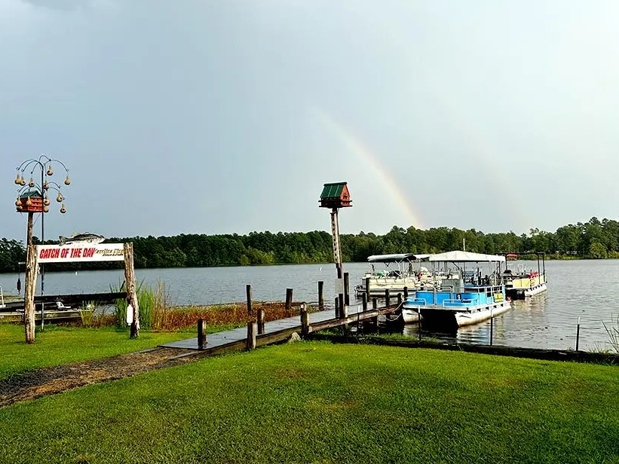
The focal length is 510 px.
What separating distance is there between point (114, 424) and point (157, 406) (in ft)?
2.62

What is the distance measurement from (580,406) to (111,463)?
5725 mm

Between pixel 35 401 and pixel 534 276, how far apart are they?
46103 millimetres

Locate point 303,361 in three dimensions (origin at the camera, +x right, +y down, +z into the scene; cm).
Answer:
(-12, 253, 983)

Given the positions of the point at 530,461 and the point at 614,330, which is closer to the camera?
the point at 530,461

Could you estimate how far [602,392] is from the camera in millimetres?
7324

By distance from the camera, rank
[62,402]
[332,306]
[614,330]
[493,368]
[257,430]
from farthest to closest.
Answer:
[332,306], [614,330], [493,368], [62,402], [257,430]

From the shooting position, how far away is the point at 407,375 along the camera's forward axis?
8280 millimetres

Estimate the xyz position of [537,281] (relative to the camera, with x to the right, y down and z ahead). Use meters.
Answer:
(20.46, 4.46, 46.01)

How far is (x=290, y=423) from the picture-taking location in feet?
19.8

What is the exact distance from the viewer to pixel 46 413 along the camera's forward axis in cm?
657

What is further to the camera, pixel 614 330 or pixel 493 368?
pixel 614 330

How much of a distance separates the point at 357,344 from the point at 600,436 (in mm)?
7624

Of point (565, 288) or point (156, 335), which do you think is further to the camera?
point (565, 288)

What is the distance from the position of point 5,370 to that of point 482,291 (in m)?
24.4

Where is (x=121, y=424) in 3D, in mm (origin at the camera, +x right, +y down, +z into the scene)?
(-2284, 2337, 6073)

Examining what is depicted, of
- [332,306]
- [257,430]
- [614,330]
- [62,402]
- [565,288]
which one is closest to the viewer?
[257,430]

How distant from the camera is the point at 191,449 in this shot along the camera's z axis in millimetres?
5304

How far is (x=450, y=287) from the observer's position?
26897 millimetres

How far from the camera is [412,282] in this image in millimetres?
41605

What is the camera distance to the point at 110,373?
9.37 m

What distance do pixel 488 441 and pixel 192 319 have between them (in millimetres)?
16274

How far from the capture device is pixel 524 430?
5.71 metres
